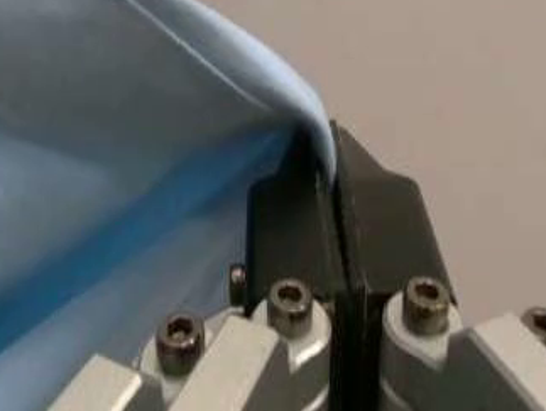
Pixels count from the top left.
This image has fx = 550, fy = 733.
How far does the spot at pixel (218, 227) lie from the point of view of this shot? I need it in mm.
Approx. 145mm.

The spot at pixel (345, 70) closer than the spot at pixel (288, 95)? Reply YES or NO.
NO.

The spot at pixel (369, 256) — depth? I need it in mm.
Approx. 102mm.

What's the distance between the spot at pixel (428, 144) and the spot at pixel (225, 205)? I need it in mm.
Approx. 396mm.

